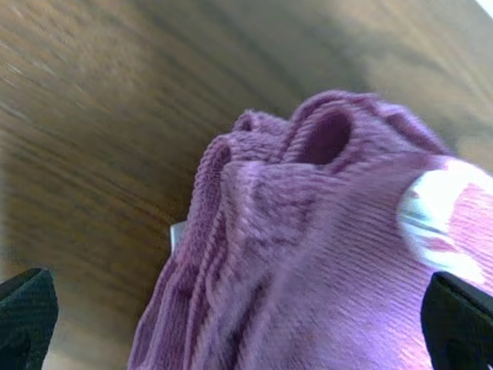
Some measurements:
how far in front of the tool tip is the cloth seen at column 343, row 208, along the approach 2.8 centimeters
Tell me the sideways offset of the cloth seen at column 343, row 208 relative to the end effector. Right: 3.3 centimeters
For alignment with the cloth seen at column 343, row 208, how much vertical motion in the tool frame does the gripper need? Up: 0.4 centimeters
